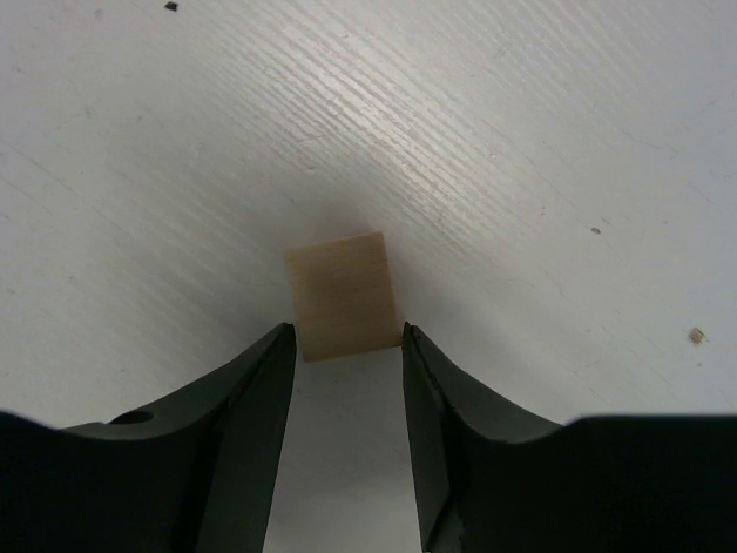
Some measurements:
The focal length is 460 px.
Which is further into the scene, the spot at pixel (455, 519) or the spot at pixel (525, 38)? Answer in a sentence.
=> The spot at pixel (525, 38), it's more distant.
Estimate how far from the lens the loose beige cube near (342, 294) is. Tell me briefly.
=> Around 14.6 centimeters.
Please report the distance between the lens and the spot at pixel (689, 227). Tell me briefly.
=> 15.3 centimeters from the camera.
Is the spot at pixel (416, 406) nearer to the camera than the spot at pixel (289, 222), or the other way round? Answer in a sentence.
=> The closer one is the spot at pixel (416, 406).
How far back from the lens is the spot at pixel (383, 400)? Tell me briefly.
=> 16.0 centimeters or so.
I want to know how far the spot at pixel (630, 345) is from the camera. Answer in a sentence.
=> That's 16.1 centimeters.
